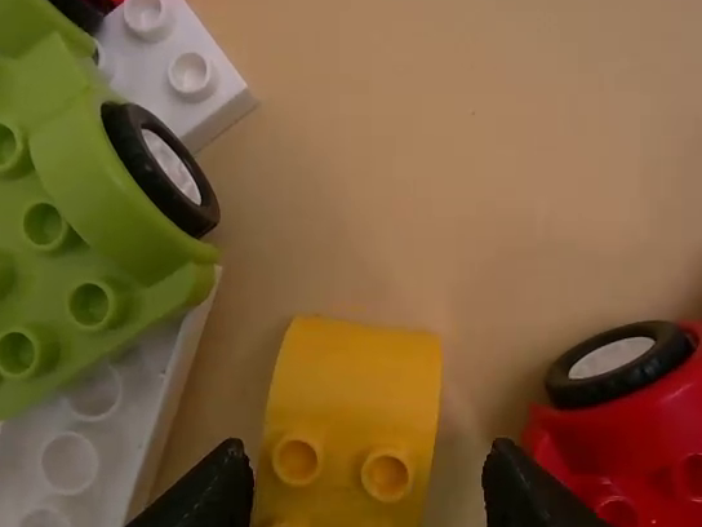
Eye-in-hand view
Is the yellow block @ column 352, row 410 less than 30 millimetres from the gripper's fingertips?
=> yes
